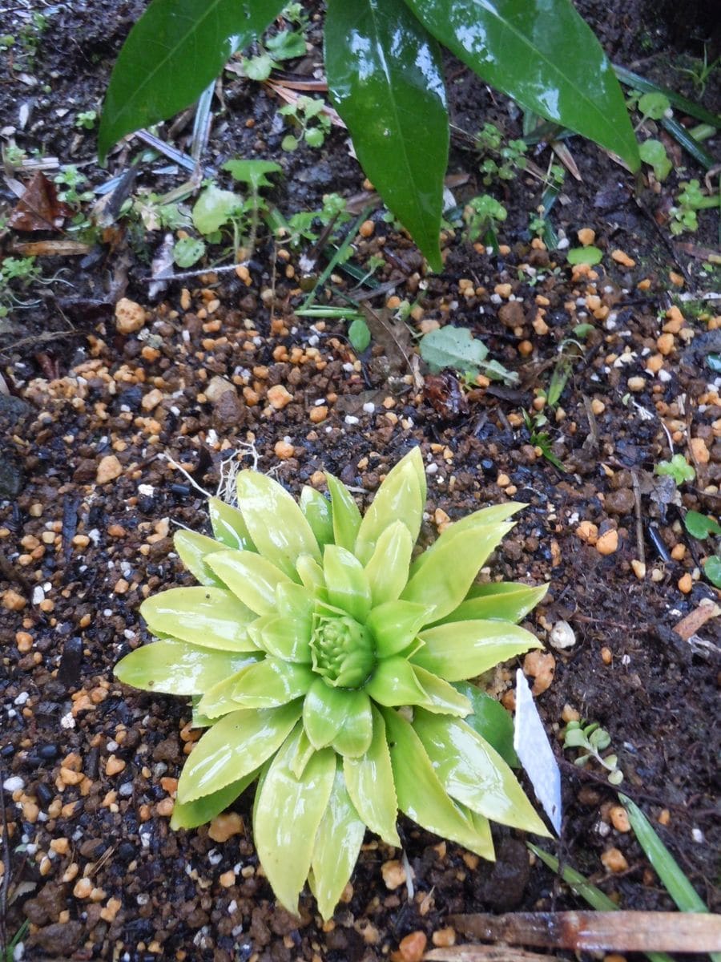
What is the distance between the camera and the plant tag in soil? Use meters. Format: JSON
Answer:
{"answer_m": 0.267}
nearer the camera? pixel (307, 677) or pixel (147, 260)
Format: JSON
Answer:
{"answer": "pixel (307, 677)"}
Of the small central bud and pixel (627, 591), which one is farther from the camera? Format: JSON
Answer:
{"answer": "pixel (627, 591)"}
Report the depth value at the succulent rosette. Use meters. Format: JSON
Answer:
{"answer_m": 0.258}
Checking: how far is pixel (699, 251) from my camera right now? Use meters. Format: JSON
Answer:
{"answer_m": 0.372}
